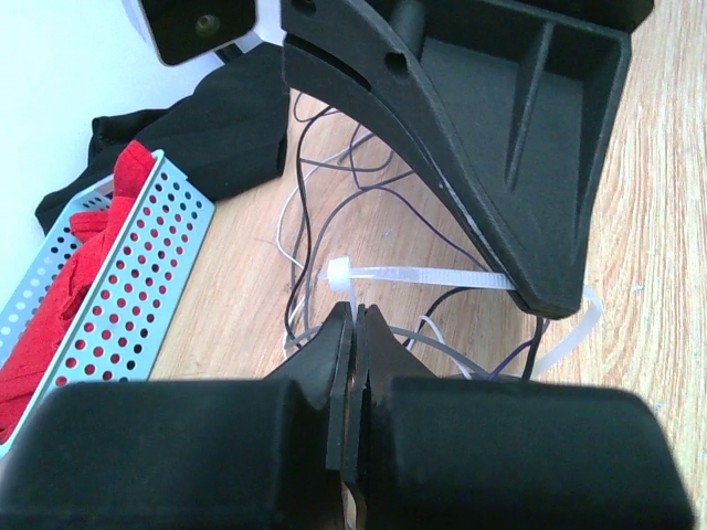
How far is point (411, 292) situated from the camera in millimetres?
272

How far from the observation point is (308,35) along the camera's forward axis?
130 millimetres

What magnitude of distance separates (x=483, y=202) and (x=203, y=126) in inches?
20.04

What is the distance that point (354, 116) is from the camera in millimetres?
150

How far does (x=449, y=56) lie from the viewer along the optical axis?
0.420ft

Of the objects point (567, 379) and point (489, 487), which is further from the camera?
point (567, 379)

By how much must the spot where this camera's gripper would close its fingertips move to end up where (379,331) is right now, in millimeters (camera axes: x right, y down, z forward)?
(13, -1, -38)

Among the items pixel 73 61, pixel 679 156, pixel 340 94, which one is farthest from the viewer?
pixel 73 61

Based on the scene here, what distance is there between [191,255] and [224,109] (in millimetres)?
218

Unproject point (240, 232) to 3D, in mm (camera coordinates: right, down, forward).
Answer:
(-113, -34, 432)

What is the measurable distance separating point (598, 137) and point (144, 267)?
384 millimetres

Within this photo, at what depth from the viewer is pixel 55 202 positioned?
1.774ft

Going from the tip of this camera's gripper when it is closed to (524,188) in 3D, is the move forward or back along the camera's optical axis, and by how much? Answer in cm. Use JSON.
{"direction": "back", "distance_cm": 3.0}

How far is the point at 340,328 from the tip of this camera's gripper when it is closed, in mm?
34

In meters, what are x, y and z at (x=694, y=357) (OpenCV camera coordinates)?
(0.138, 0.037, 0.173)

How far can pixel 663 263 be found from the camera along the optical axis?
0.197 metres

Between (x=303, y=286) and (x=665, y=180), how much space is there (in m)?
0.238

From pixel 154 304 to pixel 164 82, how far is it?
467 millimetres

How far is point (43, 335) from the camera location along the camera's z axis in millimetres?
426

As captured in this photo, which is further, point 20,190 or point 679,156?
point 20,190

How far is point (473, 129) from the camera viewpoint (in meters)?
0.122

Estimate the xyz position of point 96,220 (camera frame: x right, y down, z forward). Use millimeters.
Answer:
(-306, -55, 510)

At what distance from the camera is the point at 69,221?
1.749 ft

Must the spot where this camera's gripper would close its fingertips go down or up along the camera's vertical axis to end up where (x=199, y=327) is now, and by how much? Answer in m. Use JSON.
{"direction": "down", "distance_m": 0.037}

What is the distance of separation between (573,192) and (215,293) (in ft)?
1.117

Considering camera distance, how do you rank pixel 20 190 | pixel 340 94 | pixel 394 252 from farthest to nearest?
pixel 20 190 > pixel 394 252 > pixel 340 94

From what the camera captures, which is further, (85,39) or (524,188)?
(85,39)
